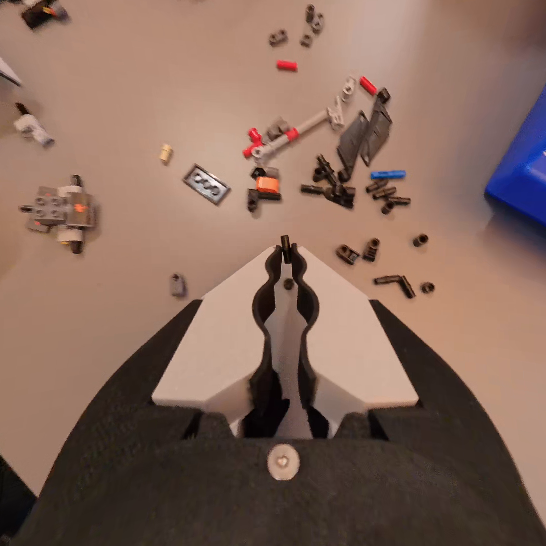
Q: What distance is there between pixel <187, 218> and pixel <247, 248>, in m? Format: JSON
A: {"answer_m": 0.049}
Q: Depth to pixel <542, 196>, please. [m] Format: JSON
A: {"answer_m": 0.141}
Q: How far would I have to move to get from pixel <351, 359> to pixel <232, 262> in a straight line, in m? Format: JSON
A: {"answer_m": 0.132}
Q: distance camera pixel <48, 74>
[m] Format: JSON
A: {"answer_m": 0.223}
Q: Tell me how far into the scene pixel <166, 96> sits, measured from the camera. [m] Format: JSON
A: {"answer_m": 0.214}
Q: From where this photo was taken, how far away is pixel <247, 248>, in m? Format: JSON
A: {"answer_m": 0.192}
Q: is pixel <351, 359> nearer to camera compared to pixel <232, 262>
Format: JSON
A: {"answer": true}
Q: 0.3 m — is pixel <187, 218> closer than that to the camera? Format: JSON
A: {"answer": true}
